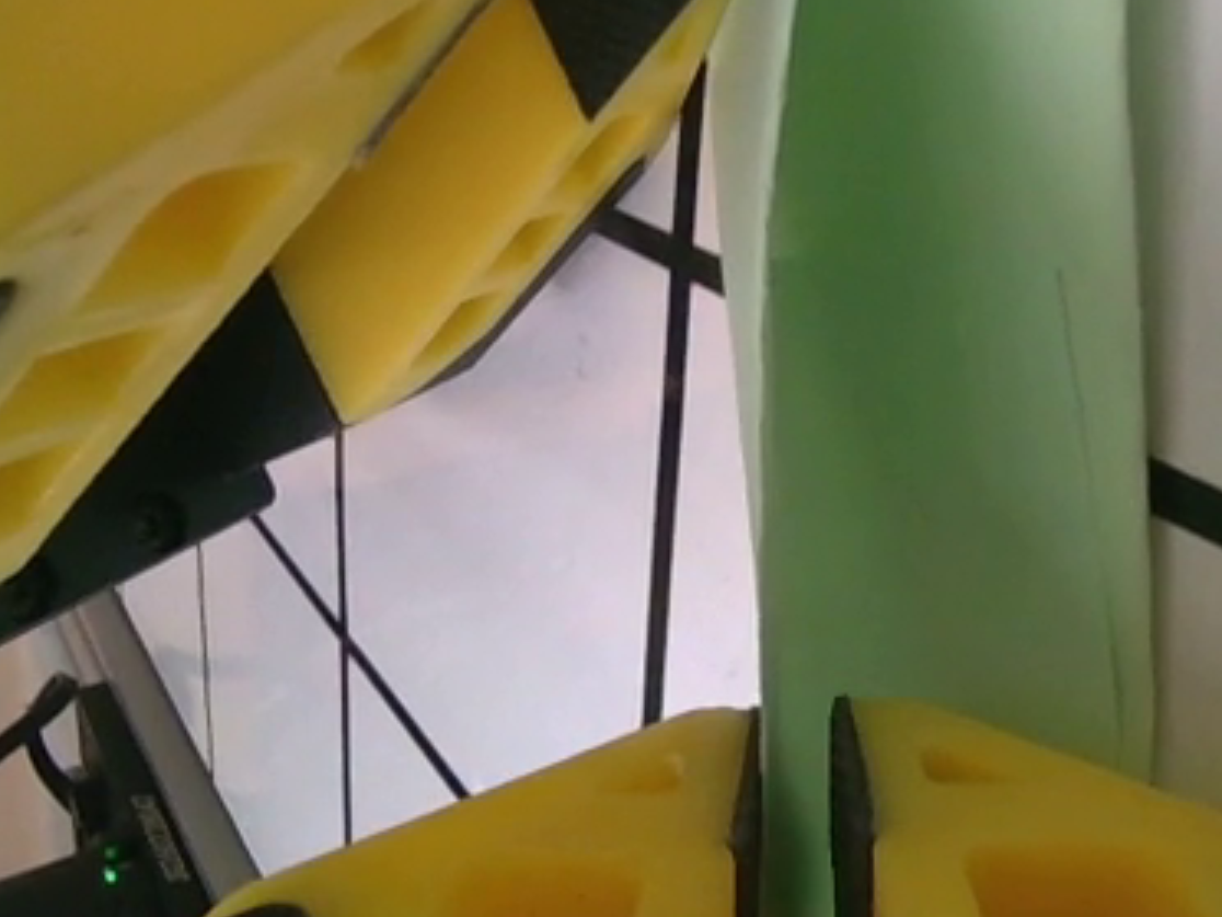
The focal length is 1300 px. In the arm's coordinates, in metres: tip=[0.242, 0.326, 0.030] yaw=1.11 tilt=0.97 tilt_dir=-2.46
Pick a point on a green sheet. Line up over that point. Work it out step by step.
Green sheet: pixel (941, 290)
Where the gripper would land: (963, 708)
Offset right in the image ~ -0.002 m
Offset up in the image ~ 0.034 m
Image right, in the arm's axes = (cos(yaw), sin(yaw)) = (cos(1.11), sin(1.11)) = (0.445, 0.896)
Image up, in the arm's axes = (-sin(yaw), cos(yaw)) = (-0.896, 0.445)
Move = offset right * image right + offset up * image up = -0.002 * (0.445, 0.896) + 0.034 * (-0.896, 0.445) = (-0.031, 0.013) m
New position = tip + move = (0.242, 0.326) + (-0.031, 0.013) = (0.211, 0.339) m
Length of the move = sqrt((-0.031)**2 + 0.013**2) = 0.034 m
Lined up already (within 0.02 m)? 0.034 >= 0.02, so no
